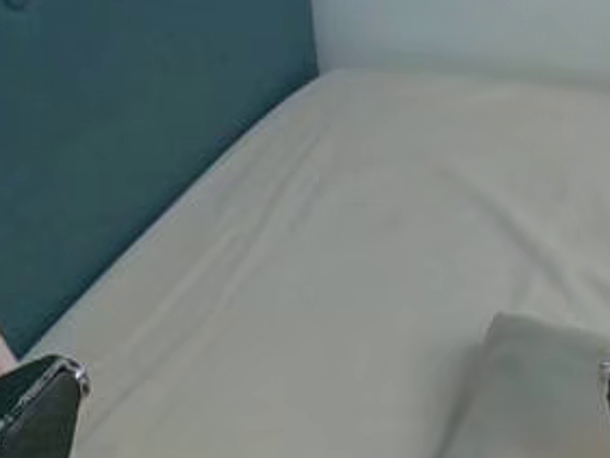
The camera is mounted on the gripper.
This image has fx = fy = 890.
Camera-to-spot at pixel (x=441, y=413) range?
Approx. 63.3 cm.
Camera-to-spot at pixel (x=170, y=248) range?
Approx. 84.8 cm.
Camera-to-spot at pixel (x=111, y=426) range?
Approx. 66.6 cm.
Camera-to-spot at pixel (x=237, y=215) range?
Approx. 87.3 cm.
